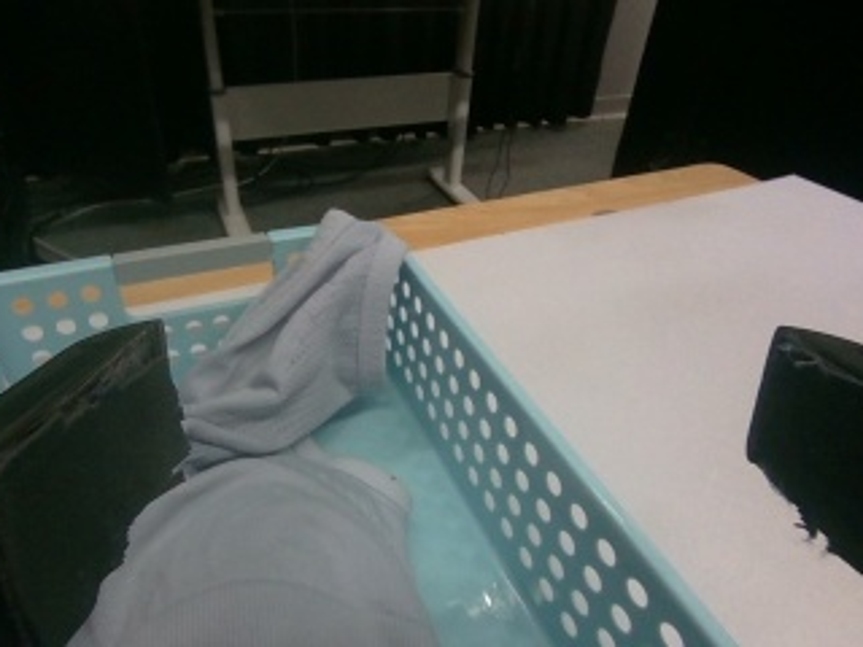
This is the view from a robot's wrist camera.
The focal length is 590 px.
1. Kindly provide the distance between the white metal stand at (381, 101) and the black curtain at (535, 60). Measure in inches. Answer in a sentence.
Taking depth into account, the white metal stand at (381, 101) and the black curtain at (535, 60) are 34 in apart.
